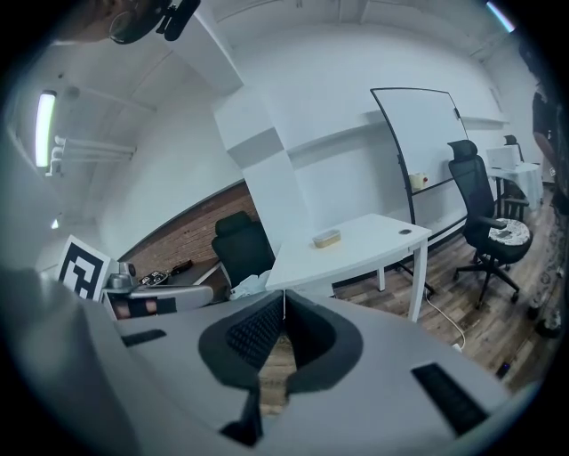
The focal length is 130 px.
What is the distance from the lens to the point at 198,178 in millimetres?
1180

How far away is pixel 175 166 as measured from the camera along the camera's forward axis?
1.188 meters

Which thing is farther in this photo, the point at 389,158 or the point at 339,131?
the point at 389,158

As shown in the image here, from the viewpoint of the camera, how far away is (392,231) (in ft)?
1.918

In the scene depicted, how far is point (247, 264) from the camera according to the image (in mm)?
1150

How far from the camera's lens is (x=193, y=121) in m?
1.067

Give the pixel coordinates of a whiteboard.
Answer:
(417, 151)

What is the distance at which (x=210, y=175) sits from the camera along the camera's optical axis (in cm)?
115.9

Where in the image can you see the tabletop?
(356, 247)

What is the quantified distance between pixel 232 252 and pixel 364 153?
4.911ft

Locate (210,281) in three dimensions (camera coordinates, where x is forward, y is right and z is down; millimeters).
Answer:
(1526, -957, 720)

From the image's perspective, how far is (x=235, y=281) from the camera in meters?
1.121

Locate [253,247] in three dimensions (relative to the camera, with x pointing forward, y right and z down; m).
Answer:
(1.181, -0.278, 0.191)

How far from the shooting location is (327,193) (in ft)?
3.817

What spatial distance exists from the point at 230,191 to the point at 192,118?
3.212 ft

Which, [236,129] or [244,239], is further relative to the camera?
[244,239]

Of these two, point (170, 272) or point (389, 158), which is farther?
point (170, 272)

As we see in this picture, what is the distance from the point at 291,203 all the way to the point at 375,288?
1125 mm

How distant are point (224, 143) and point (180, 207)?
2.983ft
